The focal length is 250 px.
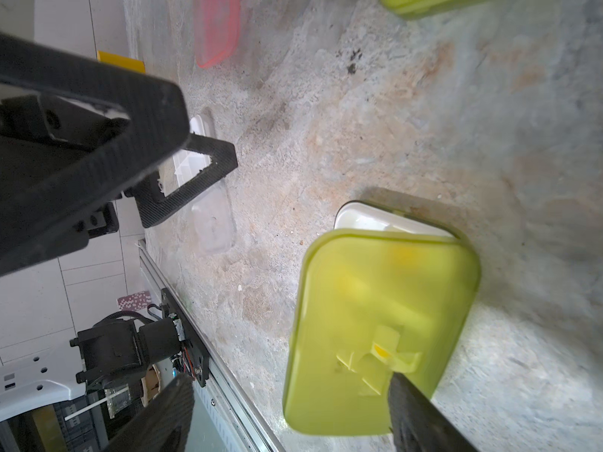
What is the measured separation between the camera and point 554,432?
0.346 feet

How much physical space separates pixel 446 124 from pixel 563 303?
8.0cm

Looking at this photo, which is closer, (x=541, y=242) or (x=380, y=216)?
(x=541, y=242)

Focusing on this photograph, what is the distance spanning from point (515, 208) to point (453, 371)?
0.079 metres

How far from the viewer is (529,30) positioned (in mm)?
100

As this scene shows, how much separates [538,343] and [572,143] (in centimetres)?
7.2

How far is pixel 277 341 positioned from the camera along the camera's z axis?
240 mm

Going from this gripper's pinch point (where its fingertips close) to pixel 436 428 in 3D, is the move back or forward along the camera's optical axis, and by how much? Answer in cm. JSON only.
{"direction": "back", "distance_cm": 2.6}

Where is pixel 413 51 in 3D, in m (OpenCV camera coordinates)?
(0.053, -0.076, 0.128)

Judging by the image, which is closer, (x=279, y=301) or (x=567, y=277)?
(x=567, y=277)

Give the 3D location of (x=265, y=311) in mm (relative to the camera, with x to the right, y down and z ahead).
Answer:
(-38, 82, 251)

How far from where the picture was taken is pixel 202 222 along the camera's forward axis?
1.079ft

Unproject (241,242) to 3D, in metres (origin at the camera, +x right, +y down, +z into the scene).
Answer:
(-0.066, 0.017, 0.267)

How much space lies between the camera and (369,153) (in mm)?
150

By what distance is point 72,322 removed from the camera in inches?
25.85

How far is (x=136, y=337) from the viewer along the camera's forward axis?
39.1cm

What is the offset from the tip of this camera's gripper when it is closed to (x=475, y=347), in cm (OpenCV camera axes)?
(8.7, -0.2, 3.0)

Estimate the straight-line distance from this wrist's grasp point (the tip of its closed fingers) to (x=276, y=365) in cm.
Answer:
17.4

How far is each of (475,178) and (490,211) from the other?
0.048ft

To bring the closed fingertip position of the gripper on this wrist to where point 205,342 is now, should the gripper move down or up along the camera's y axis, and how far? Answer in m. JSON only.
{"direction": "down", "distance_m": 0.117}

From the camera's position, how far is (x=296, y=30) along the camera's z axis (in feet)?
0.582

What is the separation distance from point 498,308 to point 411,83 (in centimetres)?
10.4

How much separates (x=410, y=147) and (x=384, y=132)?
1.7cm

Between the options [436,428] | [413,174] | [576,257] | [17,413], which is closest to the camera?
[436,428]

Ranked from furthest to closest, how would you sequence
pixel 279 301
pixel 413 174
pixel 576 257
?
pixel 279 301 > pixel 413 174 > pixel 576 257

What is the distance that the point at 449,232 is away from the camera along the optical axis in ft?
0.409

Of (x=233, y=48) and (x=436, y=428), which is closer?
(x=436, y=428)
